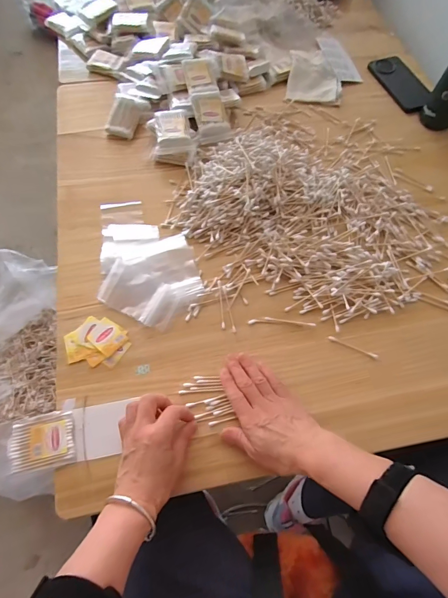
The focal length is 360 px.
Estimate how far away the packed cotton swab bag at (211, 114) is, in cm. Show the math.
Edge pixels: (207, 91), (216, 143)
Real size ≈ 9.3 cm
Size in pixels = √((216 − 207)² + (143 − 91)²) = 53 px
Depth = focal length × real size ÷ size in pixels = 360 × 9.3 ÷ 53 = 63.2 cm
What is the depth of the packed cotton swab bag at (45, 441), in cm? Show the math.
Edge pixels: (6, 444), (75, 444)
Real size ≈ 8.2 cm
Size in pixels = 75 − 6 = 69 px
Depth = focal length × real size ÷ size in pixels = 360 × 8.2 ÷ 69 = 42.8 cm
